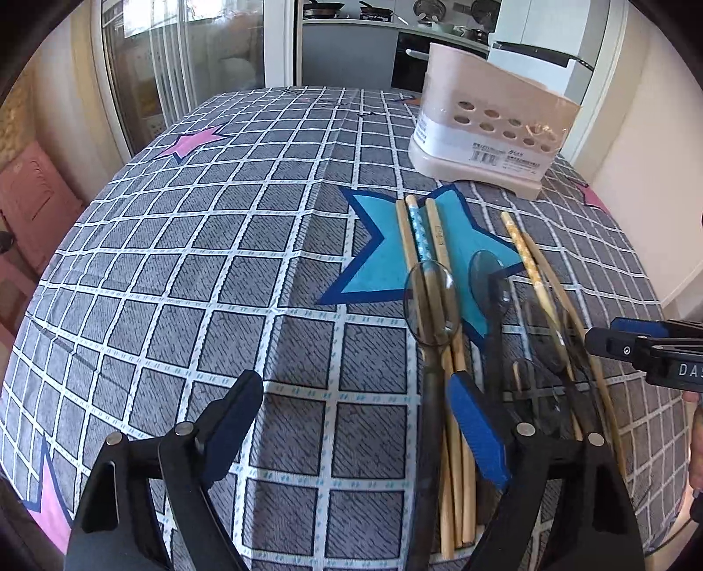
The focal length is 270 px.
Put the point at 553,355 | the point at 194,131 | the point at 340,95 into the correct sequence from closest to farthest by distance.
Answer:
the point at 553,355 < the point at 194,131 < the point at 340,95

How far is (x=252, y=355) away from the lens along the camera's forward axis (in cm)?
13.2

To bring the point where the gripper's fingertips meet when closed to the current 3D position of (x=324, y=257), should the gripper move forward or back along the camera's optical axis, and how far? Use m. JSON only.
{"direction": "forward", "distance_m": 0.039}

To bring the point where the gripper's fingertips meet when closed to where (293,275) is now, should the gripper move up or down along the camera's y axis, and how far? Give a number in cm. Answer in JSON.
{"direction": "up", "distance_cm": 5.0}

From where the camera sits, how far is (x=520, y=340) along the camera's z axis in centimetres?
14.7

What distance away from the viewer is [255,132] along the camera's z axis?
0.916 ft

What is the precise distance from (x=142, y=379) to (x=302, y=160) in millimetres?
230

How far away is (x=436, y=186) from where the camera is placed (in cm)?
22.7

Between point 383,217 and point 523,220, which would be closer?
point 383,217

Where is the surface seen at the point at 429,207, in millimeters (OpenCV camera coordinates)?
(59, -73, 200)

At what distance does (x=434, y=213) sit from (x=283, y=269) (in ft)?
0.39

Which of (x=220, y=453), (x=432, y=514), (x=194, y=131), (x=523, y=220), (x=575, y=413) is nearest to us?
(x=220, y=453)

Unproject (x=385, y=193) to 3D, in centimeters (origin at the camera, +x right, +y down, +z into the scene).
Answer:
(2.6, -8.8, 21.2)

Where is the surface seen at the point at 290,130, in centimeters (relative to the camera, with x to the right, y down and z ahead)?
(-7.9, -21.0, 28.1)

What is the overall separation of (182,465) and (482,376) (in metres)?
0.14

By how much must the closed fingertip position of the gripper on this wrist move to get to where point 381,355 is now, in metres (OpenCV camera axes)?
(0.014, -0.006, 0.007)

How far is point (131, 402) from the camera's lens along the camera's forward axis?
0.348 feet

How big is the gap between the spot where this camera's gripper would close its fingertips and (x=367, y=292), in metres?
0.05

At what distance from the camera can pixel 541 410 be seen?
12.3cm

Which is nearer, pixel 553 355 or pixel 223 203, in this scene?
pixel 553 355

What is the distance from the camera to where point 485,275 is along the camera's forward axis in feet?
0.56

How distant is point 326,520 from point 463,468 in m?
0.07

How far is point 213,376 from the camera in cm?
12.3

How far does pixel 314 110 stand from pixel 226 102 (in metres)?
0.21

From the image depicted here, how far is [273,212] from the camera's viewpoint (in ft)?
0.63

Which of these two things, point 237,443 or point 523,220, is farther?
point 523,220

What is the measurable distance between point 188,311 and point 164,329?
2.0 cm
